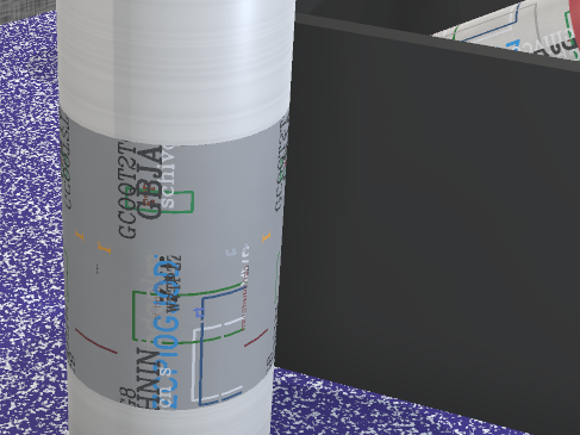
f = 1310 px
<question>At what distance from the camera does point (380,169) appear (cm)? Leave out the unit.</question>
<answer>55.1</answer>
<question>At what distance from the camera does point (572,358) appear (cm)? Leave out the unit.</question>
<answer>55.8</answer>
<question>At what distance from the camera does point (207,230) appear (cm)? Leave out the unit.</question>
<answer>48.1</answer>
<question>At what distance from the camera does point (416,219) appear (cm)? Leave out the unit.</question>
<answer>55.5</answer>
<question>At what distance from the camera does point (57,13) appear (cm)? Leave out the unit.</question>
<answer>46.9</answer>
